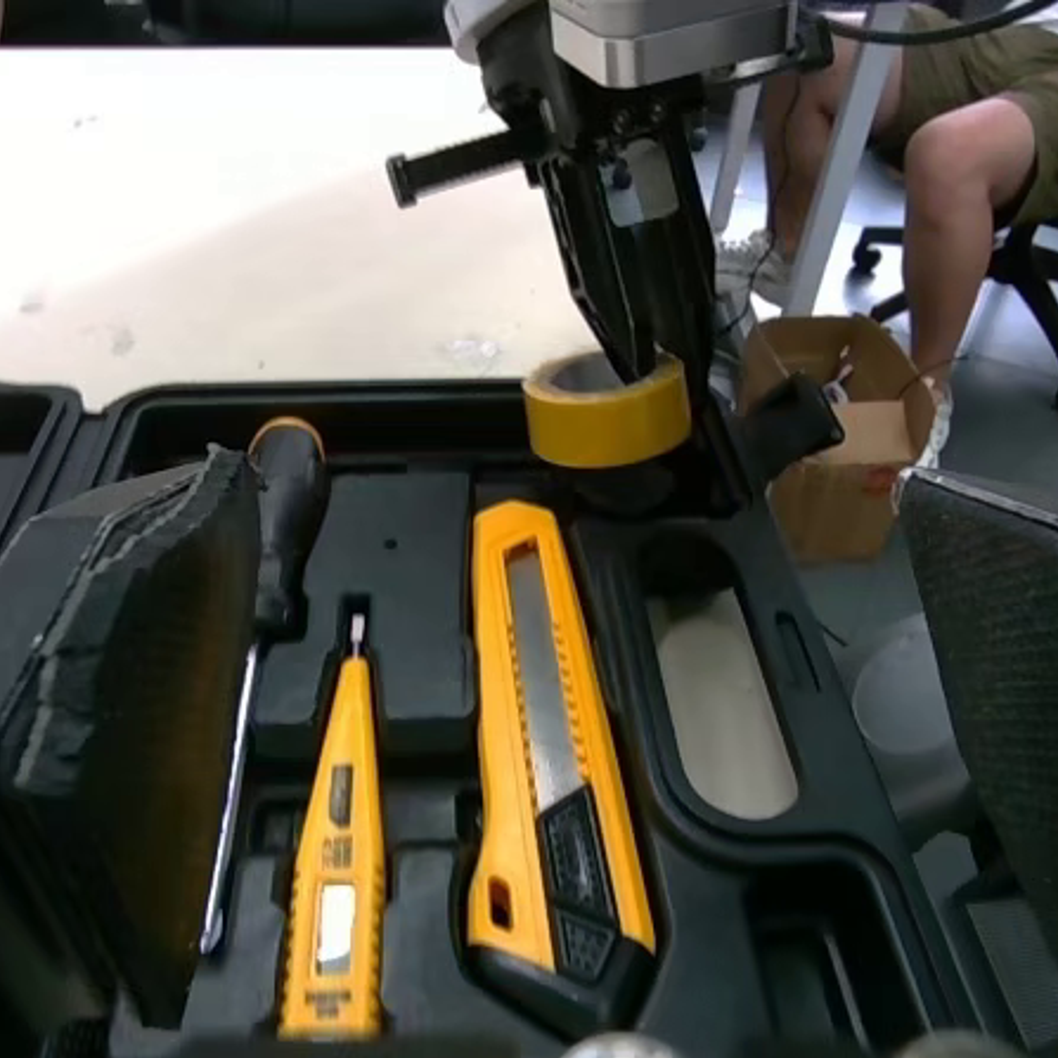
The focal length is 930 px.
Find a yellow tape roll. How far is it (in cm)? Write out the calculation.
Pixel: (592, 420)
Edges: (529, 419), (687, 400)
Size in pixels = √((687 − 529)² + (419 − 400)²) = 159 px
Real size ≈ 4.3 cm
Distance from the camera = focal length × real size / size in pixels = 930 × 4.3 / 159 = 25.2 cm
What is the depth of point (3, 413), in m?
0.290
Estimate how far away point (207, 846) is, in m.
0.079
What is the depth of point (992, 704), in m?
0.083
